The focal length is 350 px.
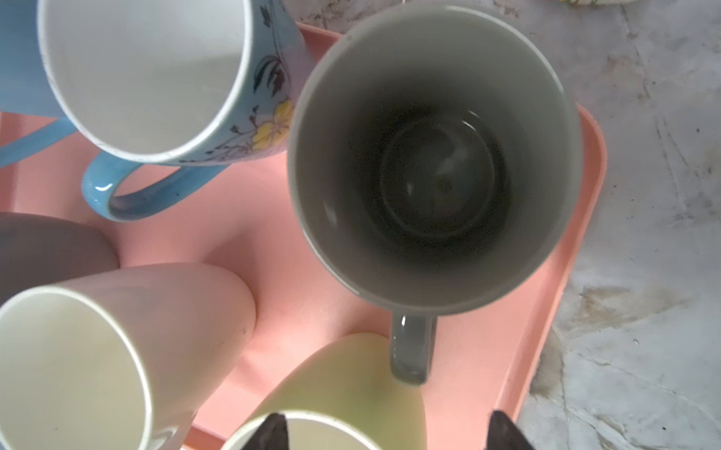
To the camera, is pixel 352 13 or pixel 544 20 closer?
pixel 544 20

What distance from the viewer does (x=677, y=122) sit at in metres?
0.175

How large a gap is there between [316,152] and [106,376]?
17.1 centimetres

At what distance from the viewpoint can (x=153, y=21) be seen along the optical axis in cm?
15.1

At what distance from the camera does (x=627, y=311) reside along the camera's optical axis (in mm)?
188

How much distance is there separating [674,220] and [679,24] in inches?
3.73

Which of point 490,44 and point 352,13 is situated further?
point 352,13

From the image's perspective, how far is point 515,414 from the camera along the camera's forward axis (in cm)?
19.4

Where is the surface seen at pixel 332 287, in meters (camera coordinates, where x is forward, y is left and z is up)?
(0.226, 0.017, -0.037)

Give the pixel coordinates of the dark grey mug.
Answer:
(431, 160)

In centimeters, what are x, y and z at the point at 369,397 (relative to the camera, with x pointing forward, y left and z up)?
(13.9, -0.4, -6.4)

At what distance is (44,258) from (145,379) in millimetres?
128

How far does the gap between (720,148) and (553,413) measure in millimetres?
163

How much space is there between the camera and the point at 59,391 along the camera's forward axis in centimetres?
17.5

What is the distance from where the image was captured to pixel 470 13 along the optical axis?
0.089 m

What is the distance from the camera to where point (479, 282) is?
4.01 inches

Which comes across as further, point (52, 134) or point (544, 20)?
point (52, 134)

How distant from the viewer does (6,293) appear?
18.9 centimetres
